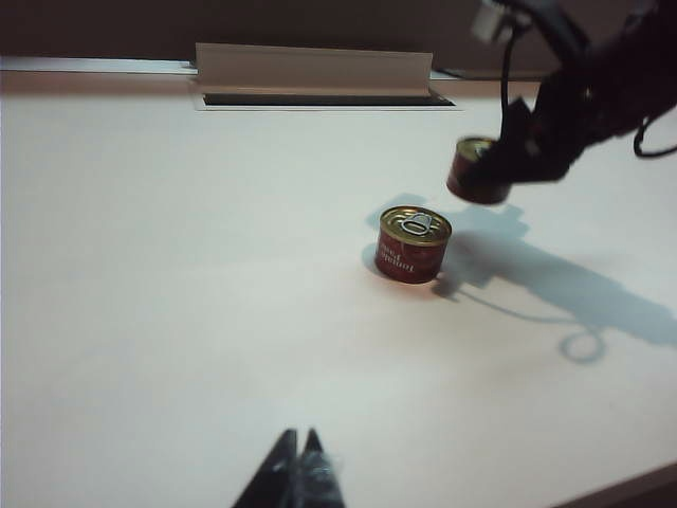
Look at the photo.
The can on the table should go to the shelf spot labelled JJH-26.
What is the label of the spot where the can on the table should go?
JJH-26
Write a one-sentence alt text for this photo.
A small red can sits on a white table while a dark robot arm holds a similar can beside it.
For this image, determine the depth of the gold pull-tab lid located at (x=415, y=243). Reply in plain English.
34.4 cm or so.
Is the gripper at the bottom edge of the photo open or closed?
The gripper at the bottom looks closed, with its tips close together.
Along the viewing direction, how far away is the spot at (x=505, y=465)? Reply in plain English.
It's roughly 24.8 cm from the lens.
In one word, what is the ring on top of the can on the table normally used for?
Opening
